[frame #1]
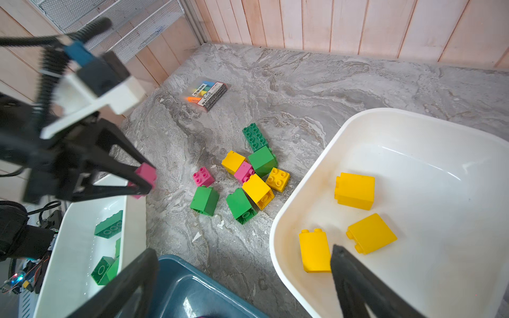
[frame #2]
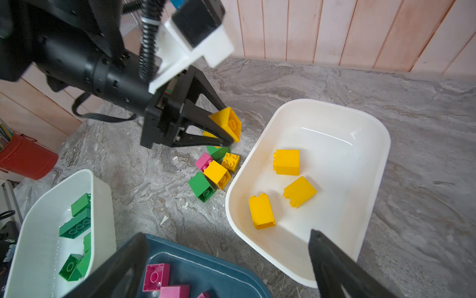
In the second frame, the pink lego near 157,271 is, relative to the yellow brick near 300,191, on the left.
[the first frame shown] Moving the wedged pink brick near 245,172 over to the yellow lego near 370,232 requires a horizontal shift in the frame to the right.
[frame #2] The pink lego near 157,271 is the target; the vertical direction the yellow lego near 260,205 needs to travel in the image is down.
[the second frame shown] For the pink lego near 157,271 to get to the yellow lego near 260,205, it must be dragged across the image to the right.
